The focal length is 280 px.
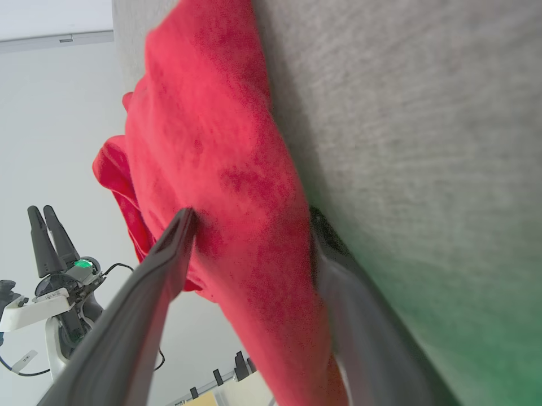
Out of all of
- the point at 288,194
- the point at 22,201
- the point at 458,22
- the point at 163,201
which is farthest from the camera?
the point at 22,201

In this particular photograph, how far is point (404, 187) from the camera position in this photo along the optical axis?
0.065 metres

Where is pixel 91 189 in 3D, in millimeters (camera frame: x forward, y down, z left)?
(780, -40, 537)

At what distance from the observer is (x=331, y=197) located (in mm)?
89

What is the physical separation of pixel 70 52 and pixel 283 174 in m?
0.983

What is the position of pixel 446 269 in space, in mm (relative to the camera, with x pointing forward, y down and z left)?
(65, 15, -39)

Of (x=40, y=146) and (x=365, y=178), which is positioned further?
(x=40, y=146)

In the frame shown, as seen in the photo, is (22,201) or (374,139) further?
(22,201)

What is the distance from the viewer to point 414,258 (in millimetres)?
71

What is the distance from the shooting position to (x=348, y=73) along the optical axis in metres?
0.065

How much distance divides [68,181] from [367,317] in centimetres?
91.9

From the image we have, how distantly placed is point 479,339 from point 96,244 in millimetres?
930

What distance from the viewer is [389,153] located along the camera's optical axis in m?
0.065

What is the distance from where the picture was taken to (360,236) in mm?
85

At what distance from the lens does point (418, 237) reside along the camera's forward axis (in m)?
0.068

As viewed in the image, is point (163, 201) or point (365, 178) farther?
point (163, 201)

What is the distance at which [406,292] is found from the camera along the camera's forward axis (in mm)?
79

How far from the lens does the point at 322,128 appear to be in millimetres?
79

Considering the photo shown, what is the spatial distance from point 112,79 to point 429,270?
0.985 meters

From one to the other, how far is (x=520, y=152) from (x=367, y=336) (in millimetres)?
47

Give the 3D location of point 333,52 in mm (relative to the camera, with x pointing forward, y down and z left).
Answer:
(66, -36, -15)

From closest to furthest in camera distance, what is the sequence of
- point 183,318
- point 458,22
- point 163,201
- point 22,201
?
1. point 458,22
2. point 163,201
3. point 22,201
4. point 183,318

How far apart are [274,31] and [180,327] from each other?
0.965m
